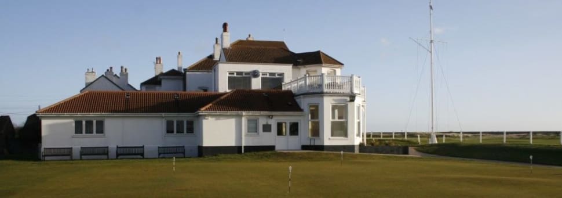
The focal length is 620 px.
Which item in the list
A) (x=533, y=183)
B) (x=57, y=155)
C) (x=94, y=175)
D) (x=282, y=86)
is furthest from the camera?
(x=282, y=86)

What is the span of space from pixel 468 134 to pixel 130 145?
27.3 metres

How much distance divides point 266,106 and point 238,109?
1.72 m

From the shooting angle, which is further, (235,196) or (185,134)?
(185,134)

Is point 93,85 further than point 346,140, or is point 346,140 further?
point 93,85

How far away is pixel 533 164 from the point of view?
89.2ft

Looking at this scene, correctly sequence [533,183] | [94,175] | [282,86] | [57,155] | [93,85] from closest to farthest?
[533,183]
[94,175]
[57,155]
[282,86]
[93,85]

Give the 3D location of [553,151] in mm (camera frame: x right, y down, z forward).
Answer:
(12626, 2447, 28625)

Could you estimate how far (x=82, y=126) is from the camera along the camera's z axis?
109 feet

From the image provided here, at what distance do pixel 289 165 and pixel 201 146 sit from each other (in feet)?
29.0

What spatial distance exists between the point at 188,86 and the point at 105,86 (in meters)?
8.67

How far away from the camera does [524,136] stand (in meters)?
51.1

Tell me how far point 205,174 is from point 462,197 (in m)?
9.11

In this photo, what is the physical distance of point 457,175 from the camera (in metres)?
20.1

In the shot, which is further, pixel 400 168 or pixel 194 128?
pixel 194 128

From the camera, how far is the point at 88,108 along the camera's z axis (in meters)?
33.4

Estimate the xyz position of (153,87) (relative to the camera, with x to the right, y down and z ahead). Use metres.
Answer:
(-11.41, -1.04, 55.09)

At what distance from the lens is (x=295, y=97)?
1416 inches

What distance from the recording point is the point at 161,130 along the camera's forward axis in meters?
34.2

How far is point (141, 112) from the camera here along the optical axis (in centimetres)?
3384

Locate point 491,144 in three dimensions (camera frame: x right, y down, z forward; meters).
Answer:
(11.62, 2.53, 34.03)

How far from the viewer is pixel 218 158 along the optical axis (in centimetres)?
3034

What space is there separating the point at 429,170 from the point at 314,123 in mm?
12383
